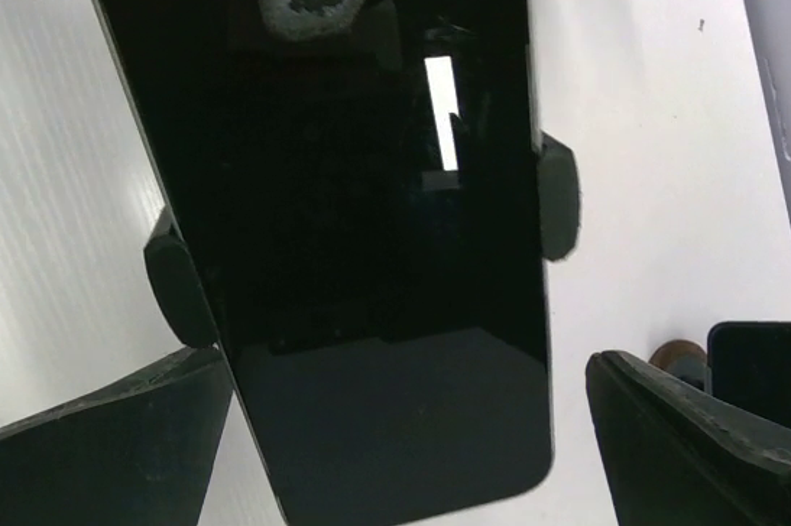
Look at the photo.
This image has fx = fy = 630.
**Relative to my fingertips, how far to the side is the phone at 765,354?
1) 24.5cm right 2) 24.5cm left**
1

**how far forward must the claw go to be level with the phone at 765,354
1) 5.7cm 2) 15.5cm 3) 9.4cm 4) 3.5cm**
2

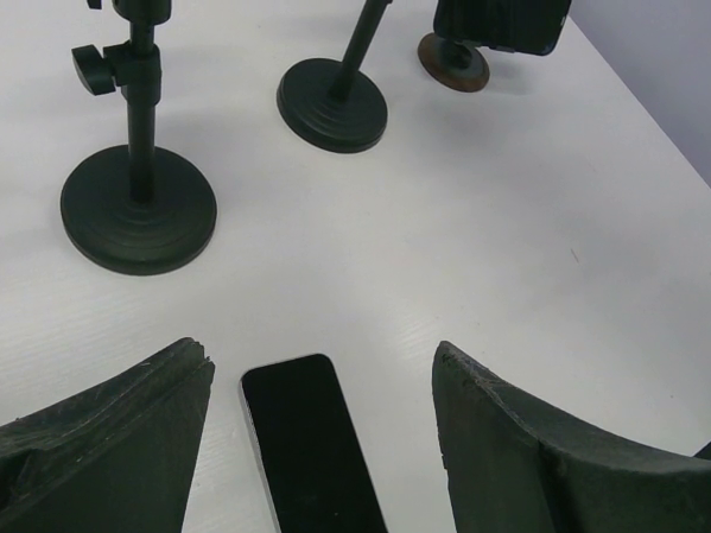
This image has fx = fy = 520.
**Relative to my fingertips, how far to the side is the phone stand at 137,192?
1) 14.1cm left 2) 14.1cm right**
1

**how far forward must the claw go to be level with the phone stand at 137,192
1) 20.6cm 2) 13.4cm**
1

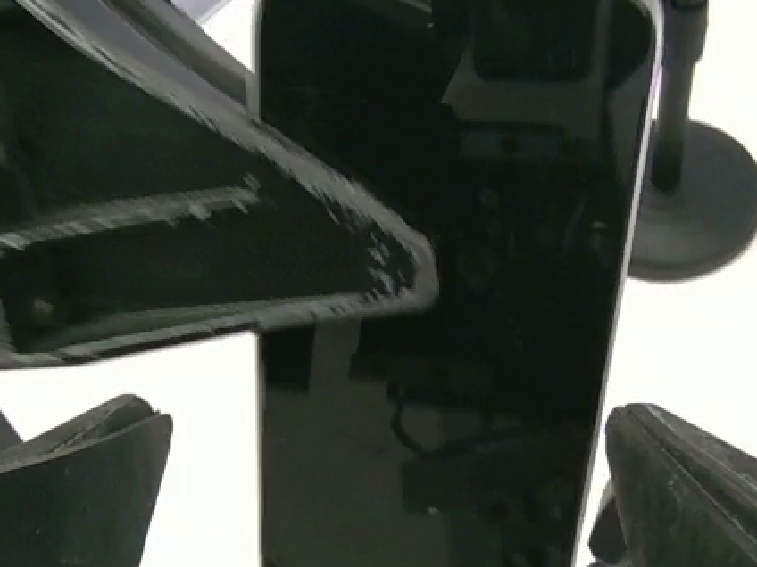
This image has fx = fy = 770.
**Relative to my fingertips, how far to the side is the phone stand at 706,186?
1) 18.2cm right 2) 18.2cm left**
1

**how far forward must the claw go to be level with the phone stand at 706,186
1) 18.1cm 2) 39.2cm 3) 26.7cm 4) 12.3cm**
3

